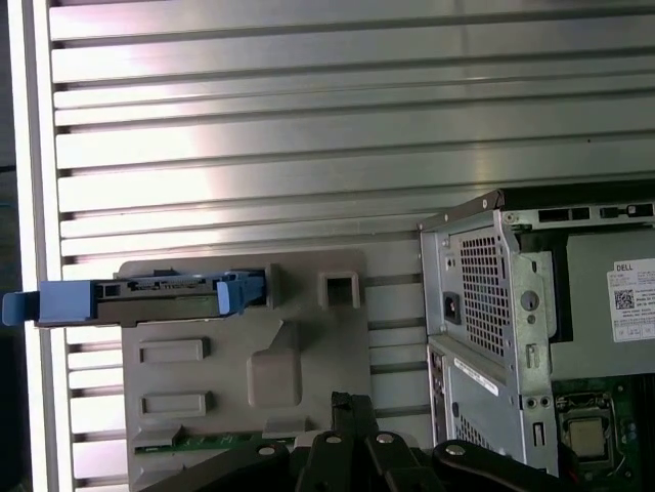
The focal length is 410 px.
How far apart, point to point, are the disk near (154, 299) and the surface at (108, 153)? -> ~22.4 cm
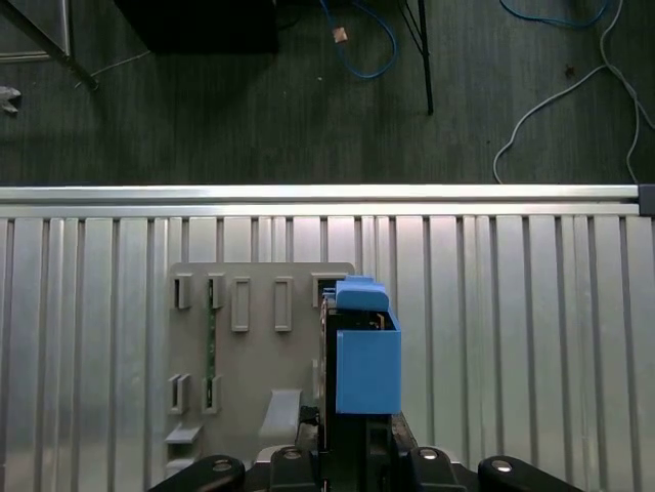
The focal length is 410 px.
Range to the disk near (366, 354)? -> ~11.5 cm
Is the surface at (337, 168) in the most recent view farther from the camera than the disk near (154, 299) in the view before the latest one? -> yes
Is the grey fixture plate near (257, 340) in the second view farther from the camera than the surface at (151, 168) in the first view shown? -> yes
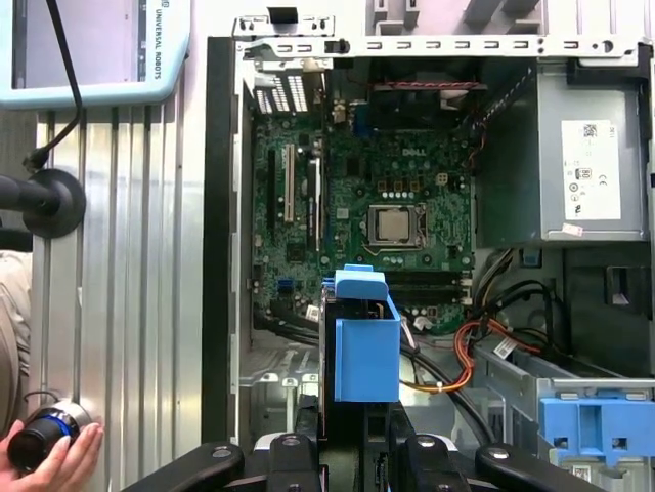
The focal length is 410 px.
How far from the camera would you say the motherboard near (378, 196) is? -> ~45.4 cm
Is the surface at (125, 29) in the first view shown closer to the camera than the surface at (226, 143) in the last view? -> no
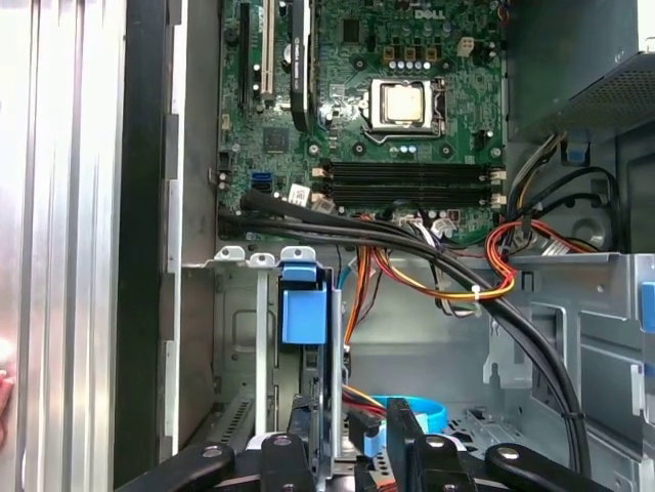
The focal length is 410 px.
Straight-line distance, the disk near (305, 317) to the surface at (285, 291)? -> ~1.7 cm
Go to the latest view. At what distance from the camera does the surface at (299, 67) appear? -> ~27.7 cm
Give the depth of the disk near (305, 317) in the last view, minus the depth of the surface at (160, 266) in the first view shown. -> -15.8 cm
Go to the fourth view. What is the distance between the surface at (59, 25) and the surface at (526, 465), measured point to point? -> ~47.2 cm
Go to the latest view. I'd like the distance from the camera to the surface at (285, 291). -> ~20.1 cm
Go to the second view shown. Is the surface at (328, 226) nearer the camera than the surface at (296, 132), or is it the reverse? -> the surface at (328, 226)
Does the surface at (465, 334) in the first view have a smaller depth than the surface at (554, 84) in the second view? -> yes
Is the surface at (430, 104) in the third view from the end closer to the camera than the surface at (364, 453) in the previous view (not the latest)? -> no
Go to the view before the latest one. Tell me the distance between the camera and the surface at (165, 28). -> ~44.5 cm
